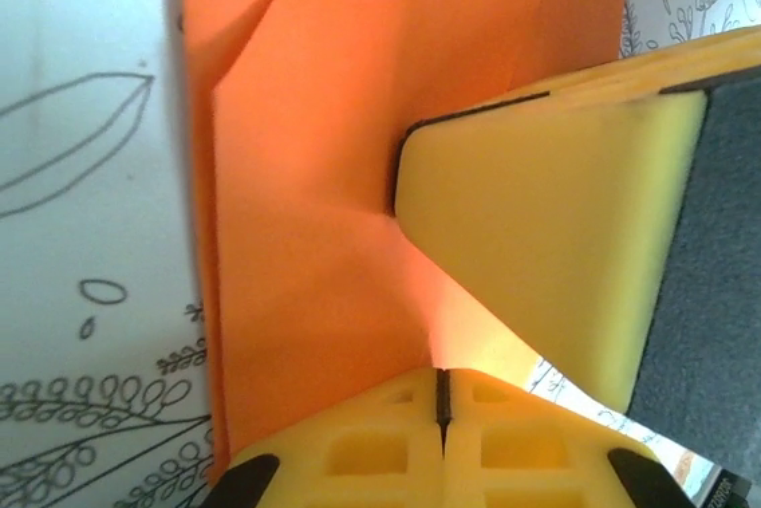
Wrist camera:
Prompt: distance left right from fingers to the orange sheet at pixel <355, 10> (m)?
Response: 0.012 metres left.

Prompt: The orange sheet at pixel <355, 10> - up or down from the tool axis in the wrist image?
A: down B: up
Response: B: up

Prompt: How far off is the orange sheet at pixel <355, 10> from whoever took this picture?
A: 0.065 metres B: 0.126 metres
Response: A: 0.065 metres

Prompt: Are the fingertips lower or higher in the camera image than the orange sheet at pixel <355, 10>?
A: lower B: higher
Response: A: lower

